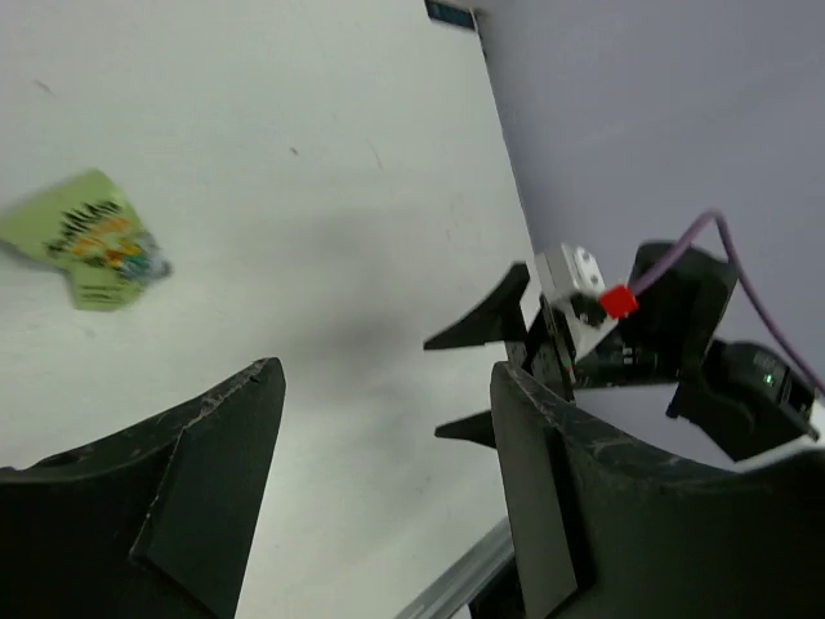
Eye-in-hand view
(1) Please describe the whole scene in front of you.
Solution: I'm looking down at a pale, slightly marked table, with my two dark gripper fingers at the bottom of the view. A small light green item with dark lettering and a colourful picture lies on the left. On the right, a second robot arm in black and white, with a red connector and a purple cable, reaches in over the table's edge against a grey background.
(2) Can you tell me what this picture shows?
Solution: It shows a pale tabletop seen from my wrist camera, with a crumpled green packet on the left and another black and white robot arm on the right.
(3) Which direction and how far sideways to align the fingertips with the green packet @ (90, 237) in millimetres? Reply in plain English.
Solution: The lateral offset of the green packet @ (90, 237) from the gripper fingertips is 217 millimeters to the left.
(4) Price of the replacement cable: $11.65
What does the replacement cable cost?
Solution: $11.65
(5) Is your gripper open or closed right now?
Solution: My gripper is open, with a wide gap between its two dark fingers.
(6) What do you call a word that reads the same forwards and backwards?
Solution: A palindrome
